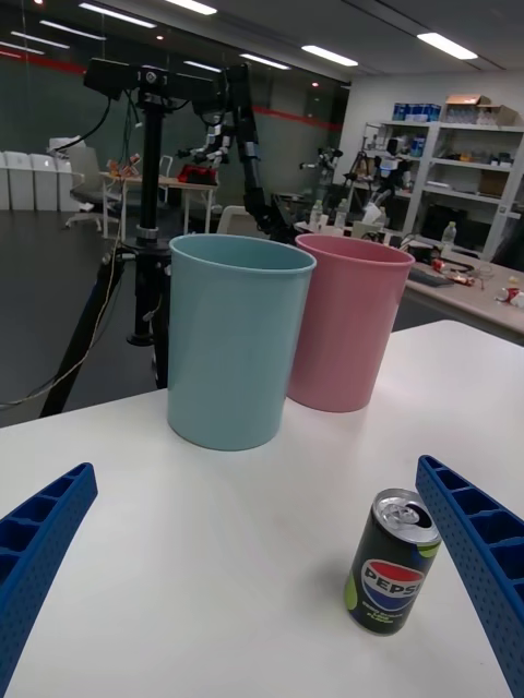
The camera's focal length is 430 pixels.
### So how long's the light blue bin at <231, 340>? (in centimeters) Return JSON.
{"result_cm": 26.9}

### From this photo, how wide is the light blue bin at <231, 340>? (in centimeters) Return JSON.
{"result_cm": 14.4}

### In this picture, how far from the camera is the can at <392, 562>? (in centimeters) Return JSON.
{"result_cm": 29.8}

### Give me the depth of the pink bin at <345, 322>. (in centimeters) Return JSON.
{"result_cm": 55.4}

